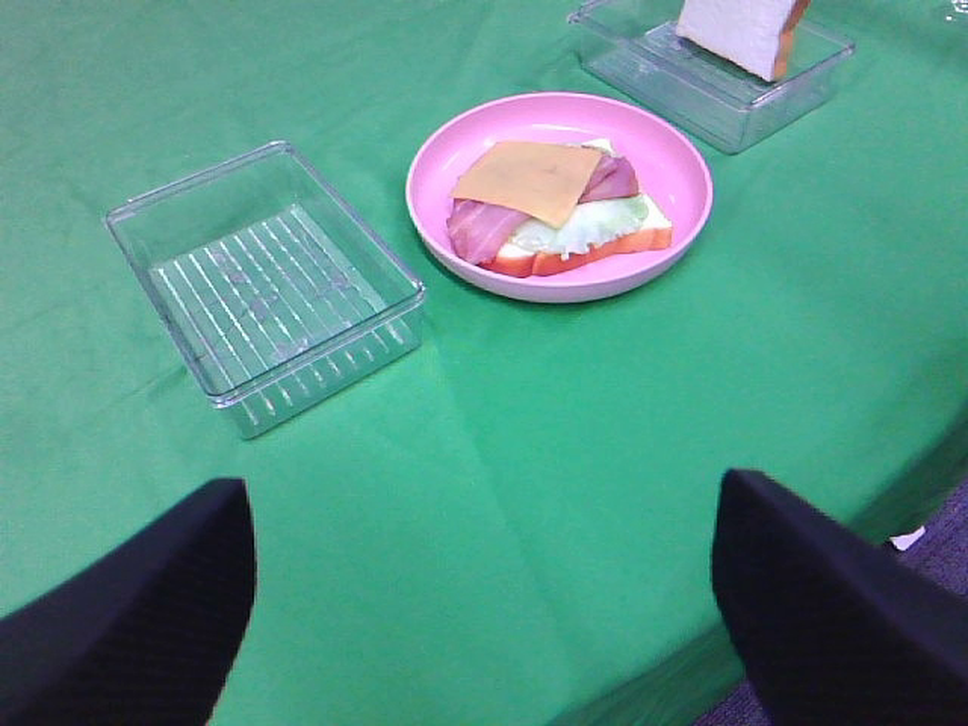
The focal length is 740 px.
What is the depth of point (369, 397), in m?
0.440
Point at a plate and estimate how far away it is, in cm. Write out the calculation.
Location: (670, 165)
Opposite edges: (407, 197), (711, 197)
Size in the image = 711 - 407 = 304 px
Physical size ≈ 20.5 cm
Depth = focal length * physical size / size in the image = 740 * 20.5 / 304 = 49.9 cm
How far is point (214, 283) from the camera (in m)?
0.504
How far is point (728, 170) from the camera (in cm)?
56.5
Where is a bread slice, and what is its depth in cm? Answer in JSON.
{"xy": [747, 31], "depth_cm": 62.6}
